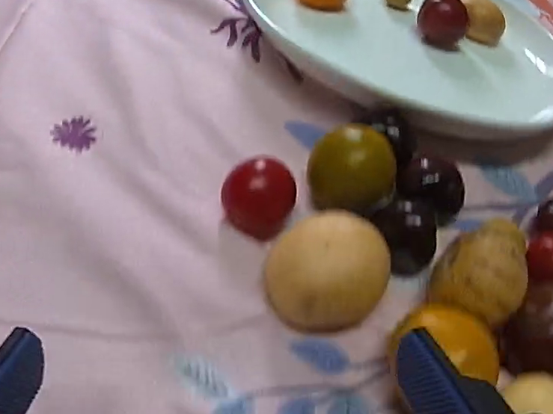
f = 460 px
The pale yellow round fruit located at (328, 269), when compared with the white plate located at (515, 90) in the photo, sits on the left.
In image terms, the vertical direction the pale yellow round fruit located at (328, 269) must move to reach the white plate located at (515, 90) is up.
Judged by distance to the camera, the pale yellow round fruit located at (328, 269) versus the white plate located at (515, 90) is closer.
